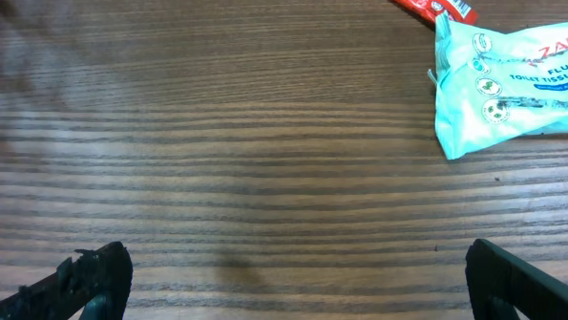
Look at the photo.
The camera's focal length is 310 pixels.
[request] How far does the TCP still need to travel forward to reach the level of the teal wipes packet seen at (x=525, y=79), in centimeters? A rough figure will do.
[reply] Around 10 cm forward.
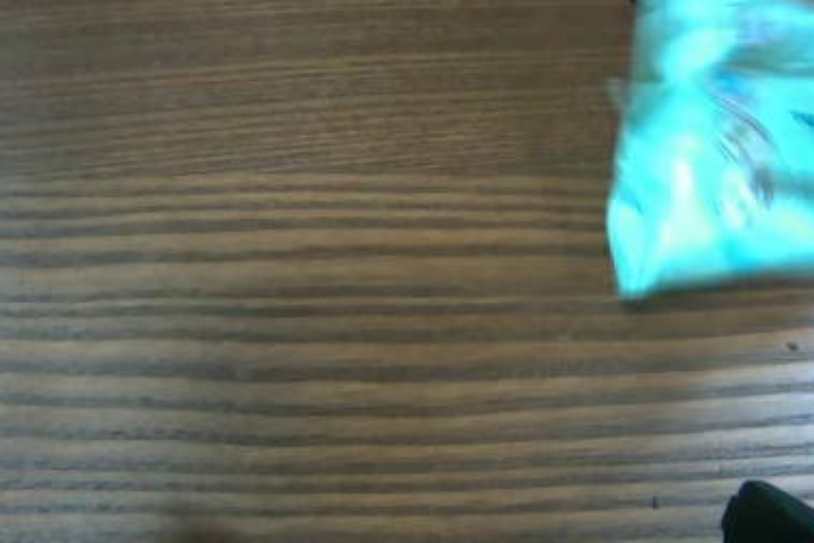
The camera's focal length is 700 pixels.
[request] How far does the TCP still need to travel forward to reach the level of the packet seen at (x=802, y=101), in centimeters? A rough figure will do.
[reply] Around 11 cm forward.
